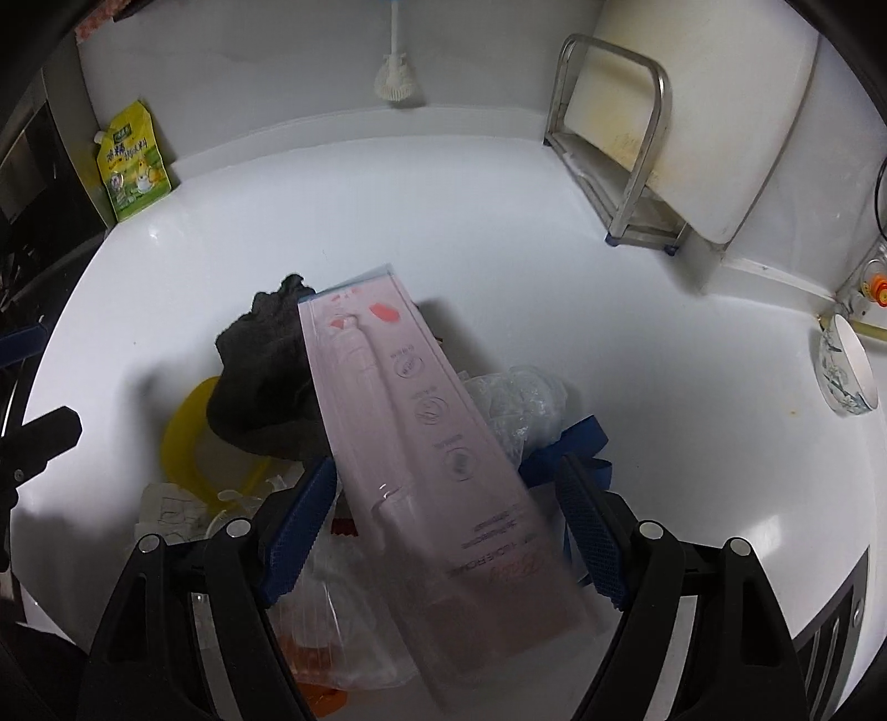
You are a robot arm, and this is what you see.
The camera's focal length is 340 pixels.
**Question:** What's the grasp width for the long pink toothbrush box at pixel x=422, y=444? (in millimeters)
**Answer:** roughly 55 millimeters

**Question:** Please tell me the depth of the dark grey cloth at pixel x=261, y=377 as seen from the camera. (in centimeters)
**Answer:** Approximately 13.5 centimeters.

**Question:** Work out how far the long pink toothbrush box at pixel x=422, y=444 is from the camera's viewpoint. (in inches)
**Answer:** 4.6 inches from the camera.

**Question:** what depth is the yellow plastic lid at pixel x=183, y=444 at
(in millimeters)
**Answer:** Depth: 159 millimeters.

